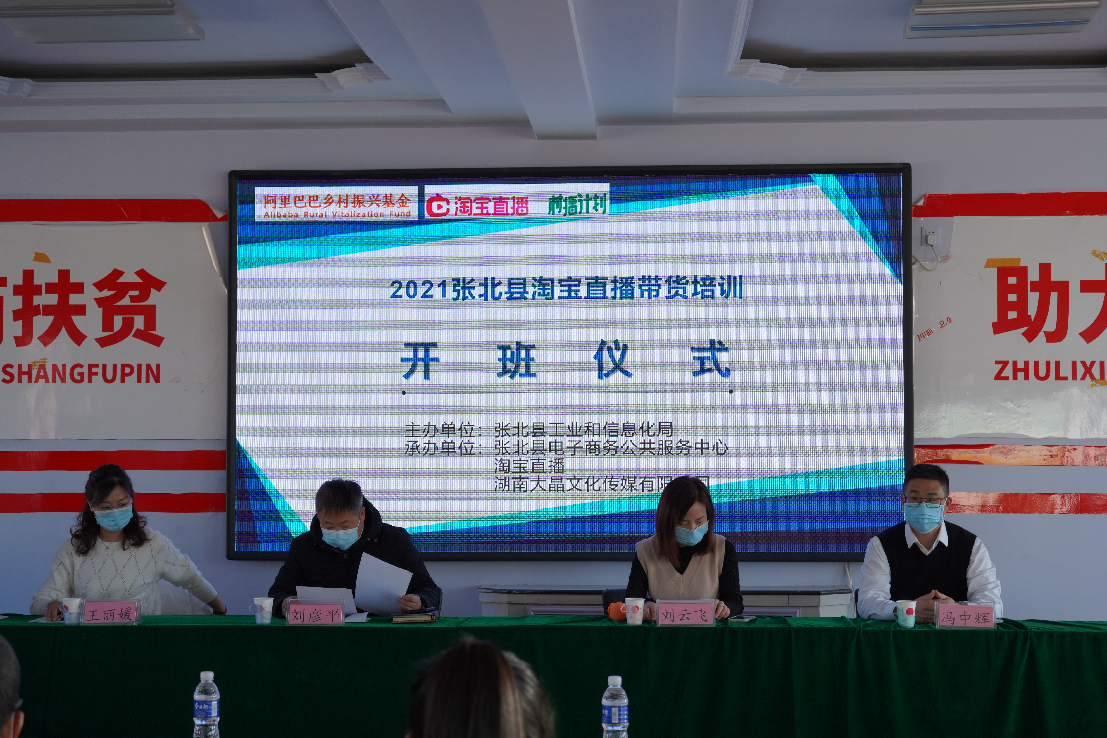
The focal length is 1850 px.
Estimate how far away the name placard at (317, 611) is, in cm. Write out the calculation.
Opposite edges: (284, 612), (343, 612)
True size ≈ 20.5 cm
Apparent size = 343 − 284 = 59 px
Distance = focal length × true size ÷ apparent size = 1850 × 20.5 ÷ 59 = 642.8 cm
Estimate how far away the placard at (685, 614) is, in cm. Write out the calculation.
Opposite edges: (656, 612), (715, 612)
True size ≈ 20.1 cm
Apparent size = 715 − 656 = 59 px
Distance = focal length × true size ÷ apparent size = 1850 × 20.1 ÷ 59 = 630.3 cm
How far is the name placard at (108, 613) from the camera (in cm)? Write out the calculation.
Opposite edges: (84, 612), (140, 612)
True size ≈ 19.9 cm
Apparent size = 140 − 84 = 56 px
Distance = focal length × true size ÷ apparent size = 1850 × 19.9 ÷ 56 = 657.4 cm
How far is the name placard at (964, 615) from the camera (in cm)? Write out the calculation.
Opposite edges: (934, 616), (994, 618)
True size ≈ 20.8 cm
Apparent size = √((994 − 934)² + (618 − 616)²) = 60 px
Distance = focal length × true size ÷ apparent size = 1850 × 20.8 ÷ 60 = 641.3 cm
